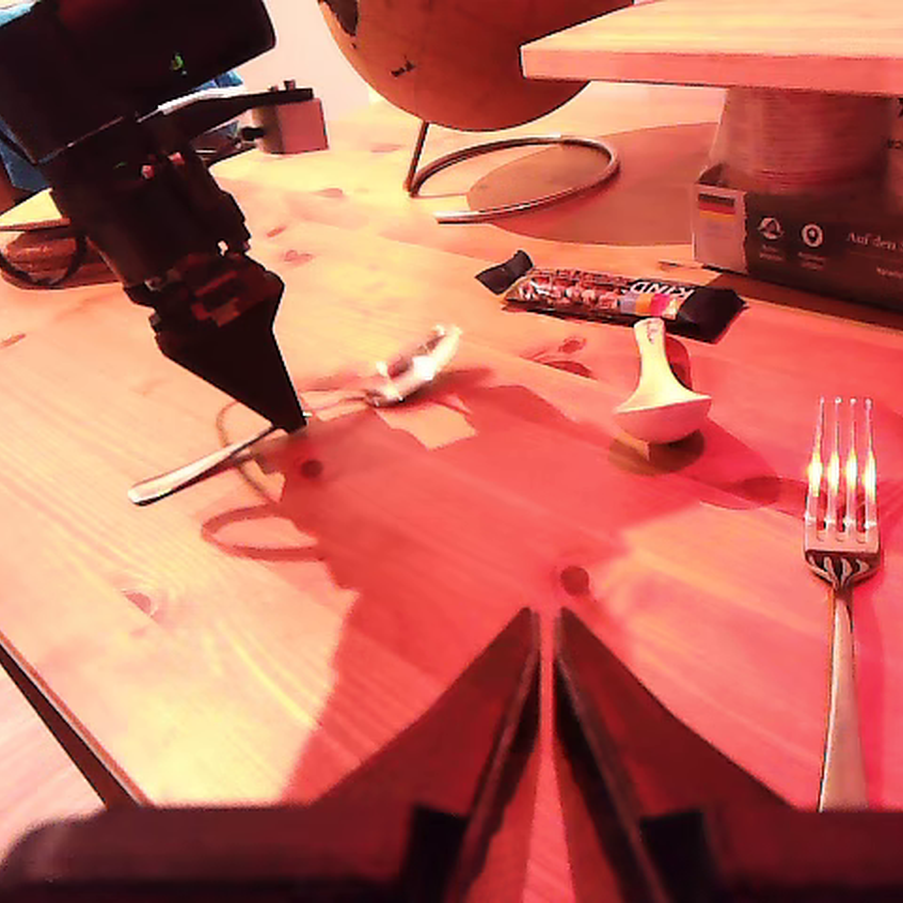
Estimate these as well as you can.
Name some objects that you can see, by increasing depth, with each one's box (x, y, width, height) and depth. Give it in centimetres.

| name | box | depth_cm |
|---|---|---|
| silver fork | [803, 397, 77, 414] | 32.5 |
| white plastic scoop | [613, 318, 98, 126] | 37.2 |
| string spool | [713, 88, 177, 108] | 48.1 |
| orange globe | [320, 0, 312, 132] | 62.3 |
| round metal stand | [404, 122, 215, 102] | 80.6 |

